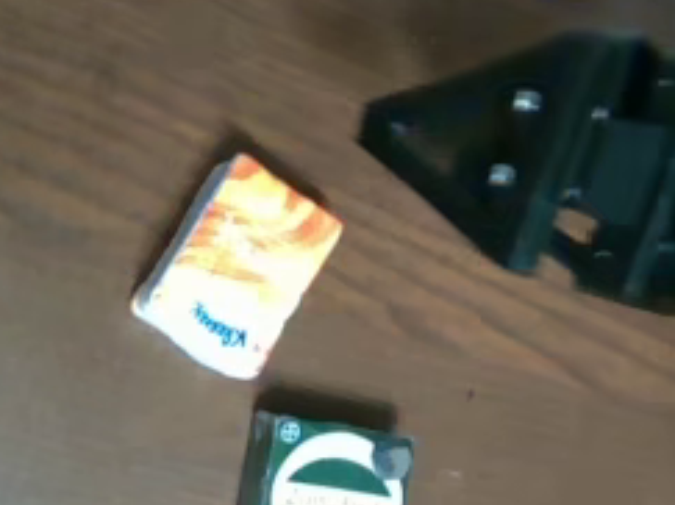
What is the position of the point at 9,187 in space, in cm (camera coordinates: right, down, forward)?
(-12.8, -2.7, 34.0)

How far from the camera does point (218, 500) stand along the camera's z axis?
364mm

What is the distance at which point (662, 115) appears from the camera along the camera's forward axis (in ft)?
0.83

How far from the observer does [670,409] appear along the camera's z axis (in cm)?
46.5

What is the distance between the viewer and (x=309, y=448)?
0.36m

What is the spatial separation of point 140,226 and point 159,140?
0.04 metres

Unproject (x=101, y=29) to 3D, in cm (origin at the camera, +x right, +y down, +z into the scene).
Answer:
(-9.6, -9.1, 36.3)

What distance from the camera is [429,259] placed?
417mm

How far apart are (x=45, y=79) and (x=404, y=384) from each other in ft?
0.65

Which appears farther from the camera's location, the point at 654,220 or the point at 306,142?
the point at 306,142

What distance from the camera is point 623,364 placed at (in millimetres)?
455

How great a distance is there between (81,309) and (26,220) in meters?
0.04

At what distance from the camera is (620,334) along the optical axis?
45.6cm

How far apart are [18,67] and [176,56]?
0.07m

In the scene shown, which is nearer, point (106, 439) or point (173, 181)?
point (106, 439)

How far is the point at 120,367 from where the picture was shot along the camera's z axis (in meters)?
0.35

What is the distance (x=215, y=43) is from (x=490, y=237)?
6.65 inches

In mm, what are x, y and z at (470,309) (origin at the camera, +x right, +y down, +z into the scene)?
(56, 26, 423)

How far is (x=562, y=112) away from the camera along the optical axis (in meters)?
0.26

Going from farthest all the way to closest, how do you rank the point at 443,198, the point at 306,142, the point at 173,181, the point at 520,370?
1. the point at 520,370
2. the point at 306,142
3. the point at 173,181
4. the point at 443,198

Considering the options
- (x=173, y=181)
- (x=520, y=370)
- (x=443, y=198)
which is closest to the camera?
(x=443, y=198)

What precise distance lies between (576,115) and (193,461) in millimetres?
198

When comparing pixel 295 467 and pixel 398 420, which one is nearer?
pixel 295 467
